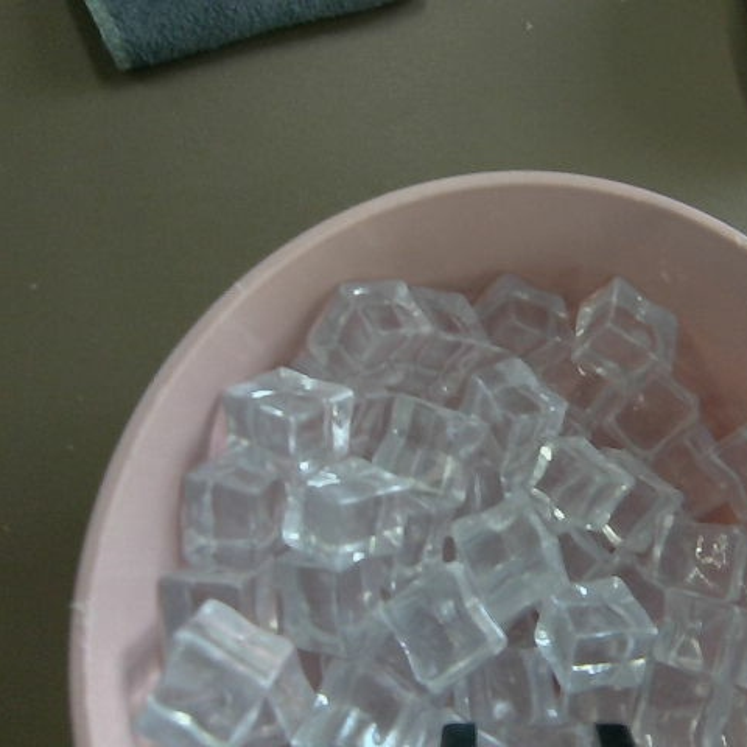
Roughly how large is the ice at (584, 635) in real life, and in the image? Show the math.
Physical size: about 3.1 cm
Opposite edges: (537, 641), (655, 627)
Size in pixels = sqrt((655 - 537)^2 + (641 - 627)^2) = 119 px
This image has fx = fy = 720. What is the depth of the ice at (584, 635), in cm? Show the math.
Distance from the camera = focal length * physical size / size in pixels = 720 * 3.1 / 119 = 18.8 cm
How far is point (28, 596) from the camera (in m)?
0.22
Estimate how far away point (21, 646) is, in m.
0.21
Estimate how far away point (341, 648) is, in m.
0.18
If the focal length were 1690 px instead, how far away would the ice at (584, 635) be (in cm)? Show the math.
Distance from the camera = focal length * physical size / size in pixels = 1690 * 3.1 / 119 = 44.0 cm
